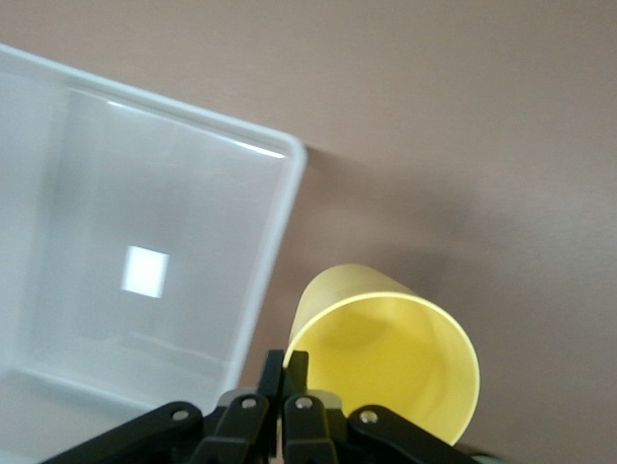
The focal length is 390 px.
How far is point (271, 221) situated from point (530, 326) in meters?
0.270

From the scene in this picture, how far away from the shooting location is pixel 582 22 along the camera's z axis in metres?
0.327

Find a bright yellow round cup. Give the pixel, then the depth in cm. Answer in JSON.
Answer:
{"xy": [389, 361], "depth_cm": 21.5}

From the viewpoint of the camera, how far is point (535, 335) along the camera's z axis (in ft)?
1.236

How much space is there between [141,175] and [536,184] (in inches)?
14.18

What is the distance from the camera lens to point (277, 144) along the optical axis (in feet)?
1.144

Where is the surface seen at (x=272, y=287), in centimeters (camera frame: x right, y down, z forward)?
(-3.5, 5.3, 37.7)

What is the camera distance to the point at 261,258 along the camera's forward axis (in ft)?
1.220

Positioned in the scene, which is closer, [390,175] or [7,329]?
[390,175]

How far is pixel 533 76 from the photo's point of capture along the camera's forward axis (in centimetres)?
33.6

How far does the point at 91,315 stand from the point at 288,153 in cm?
25.4

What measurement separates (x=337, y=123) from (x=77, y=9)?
243 millimetres

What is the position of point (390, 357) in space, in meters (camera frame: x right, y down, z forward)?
(0.046, 0.070, 0.217)

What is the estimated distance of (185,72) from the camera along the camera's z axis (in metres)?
0.345

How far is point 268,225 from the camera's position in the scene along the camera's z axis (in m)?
0.366

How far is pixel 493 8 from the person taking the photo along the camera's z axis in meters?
0.328

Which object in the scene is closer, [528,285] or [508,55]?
[508,55]

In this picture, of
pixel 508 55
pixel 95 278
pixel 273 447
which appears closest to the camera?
pixel 273 447
